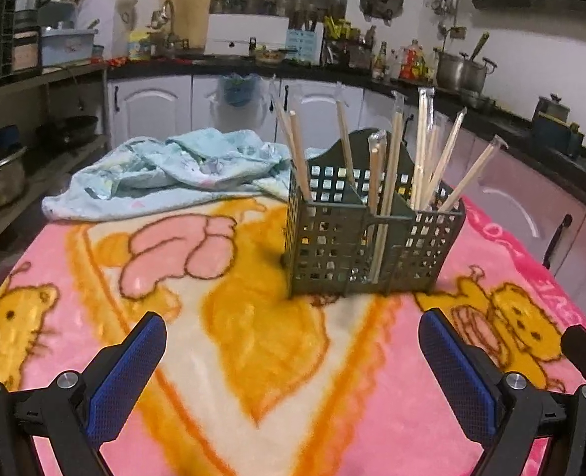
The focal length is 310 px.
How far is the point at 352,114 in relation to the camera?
4.652ft

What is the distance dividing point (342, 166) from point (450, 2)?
1852 millimetres

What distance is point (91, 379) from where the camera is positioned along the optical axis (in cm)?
6.4

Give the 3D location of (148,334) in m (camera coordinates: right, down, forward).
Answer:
(-0.048, 0.033, 0.092)

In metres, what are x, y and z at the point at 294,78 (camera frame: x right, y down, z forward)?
(0.010, -0.736, 1.301)

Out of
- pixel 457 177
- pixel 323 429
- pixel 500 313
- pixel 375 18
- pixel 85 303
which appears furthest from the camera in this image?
pixel 375 18

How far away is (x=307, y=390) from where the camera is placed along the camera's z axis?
0.734ft

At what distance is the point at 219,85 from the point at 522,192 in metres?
1.254

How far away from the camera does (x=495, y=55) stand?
3.532 feet

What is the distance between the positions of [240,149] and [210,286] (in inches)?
12.09

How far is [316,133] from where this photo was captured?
4.795ft

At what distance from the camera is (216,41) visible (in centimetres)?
158.5

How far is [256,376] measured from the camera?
0.755ft

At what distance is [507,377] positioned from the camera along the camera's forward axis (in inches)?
2.53

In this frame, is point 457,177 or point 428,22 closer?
point 457,177

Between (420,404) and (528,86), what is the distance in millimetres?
1398

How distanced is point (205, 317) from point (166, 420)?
11.0 centimetres

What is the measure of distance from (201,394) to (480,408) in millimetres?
203

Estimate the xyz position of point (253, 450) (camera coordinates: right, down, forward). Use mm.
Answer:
(-27, 147, 176)

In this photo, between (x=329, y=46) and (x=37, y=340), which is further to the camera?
(x=329, y=46)

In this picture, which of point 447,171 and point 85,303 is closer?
point 85,303

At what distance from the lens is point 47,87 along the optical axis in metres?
1.029

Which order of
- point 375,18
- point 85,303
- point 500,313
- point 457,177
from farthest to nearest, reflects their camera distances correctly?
point 375,18, point 457,177, point 500,313, point 85,303
